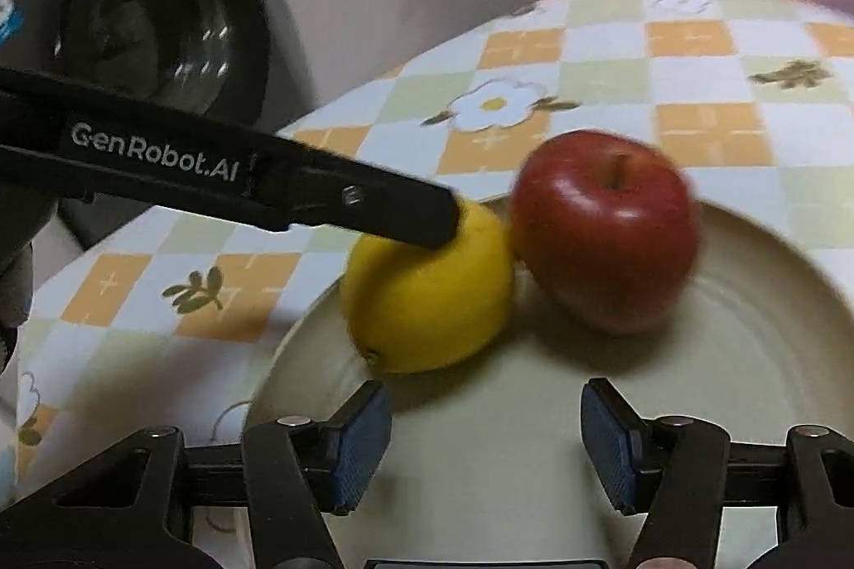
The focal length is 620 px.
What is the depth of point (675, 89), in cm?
32.6
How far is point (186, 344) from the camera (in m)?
0.265
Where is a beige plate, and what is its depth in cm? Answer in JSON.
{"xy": [484, 474], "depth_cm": 18.5}
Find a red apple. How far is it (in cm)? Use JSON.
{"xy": [604, 216], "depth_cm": 17.9}
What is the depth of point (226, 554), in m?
0.181
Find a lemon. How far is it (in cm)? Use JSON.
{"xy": [420, 310], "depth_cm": 18.5}
